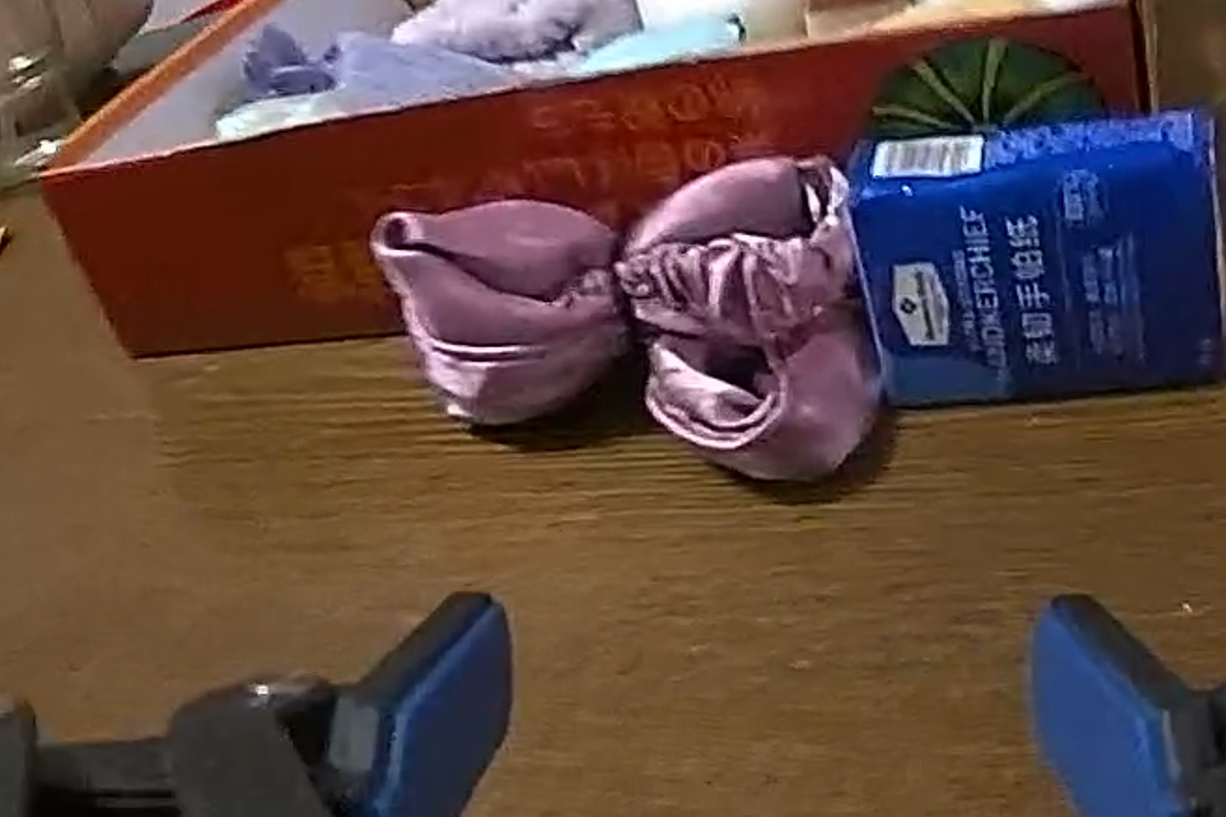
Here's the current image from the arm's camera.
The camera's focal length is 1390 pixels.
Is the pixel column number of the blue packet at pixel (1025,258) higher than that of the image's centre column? Yes.
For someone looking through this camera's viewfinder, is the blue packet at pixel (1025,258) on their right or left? Right.
